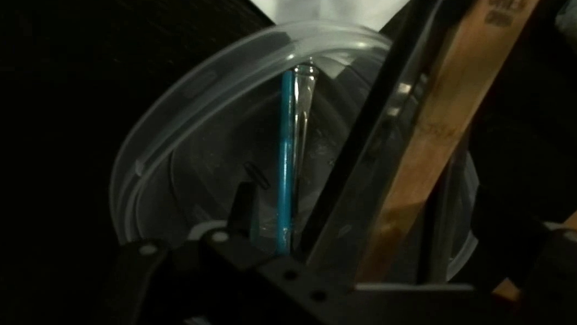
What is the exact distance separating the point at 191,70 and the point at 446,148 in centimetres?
14.3

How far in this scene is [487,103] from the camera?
0.271m

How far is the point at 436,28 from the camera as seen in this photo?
122 millimetres

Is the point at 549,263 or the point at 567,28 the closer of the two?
the point at 549,263

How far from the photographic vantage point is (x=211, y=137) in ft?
0.799

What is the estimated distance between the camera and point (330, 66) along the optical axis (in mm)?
236

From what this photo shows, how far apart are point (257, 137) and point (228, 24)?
6.9cm

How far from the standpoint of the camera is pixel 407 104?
0.135m

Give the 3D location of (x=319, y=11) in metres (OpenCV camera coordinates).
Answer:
(0.018, -0.086, 0.227)

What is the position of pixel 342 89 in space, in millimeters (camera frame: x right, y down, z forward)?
(33, -44, 242)

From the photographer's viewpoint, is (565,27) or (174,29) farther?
(565,27)

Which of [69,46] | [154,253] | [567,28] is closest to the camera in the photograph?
[154,253]

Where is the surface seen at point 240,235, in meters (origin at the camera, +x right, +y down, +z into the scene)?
(-0.014, 0.021, 0.118)

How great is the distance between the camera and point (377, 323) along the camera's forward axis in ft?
0.250

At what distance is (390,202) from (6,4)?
212 millimetres

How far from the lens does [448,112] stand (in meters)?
0.131

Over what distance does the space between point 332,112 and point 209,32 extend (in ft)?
0.286

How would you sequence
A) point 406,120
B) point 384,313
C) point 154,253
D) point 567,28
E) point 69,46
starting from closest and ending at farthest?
1. point 384,313
2. point 154,253
3. point 406,120
4. point 69,46
5. point 567,28

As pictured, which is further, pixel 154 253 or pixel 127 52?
pixel 127 52

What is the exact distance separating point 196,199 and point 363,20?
14.9 centimetres

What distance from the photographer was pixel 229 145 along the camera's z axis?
0.249 meters

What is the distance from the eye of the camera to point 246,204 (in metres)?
0.136

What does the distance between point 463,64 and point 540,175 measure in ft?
0.757
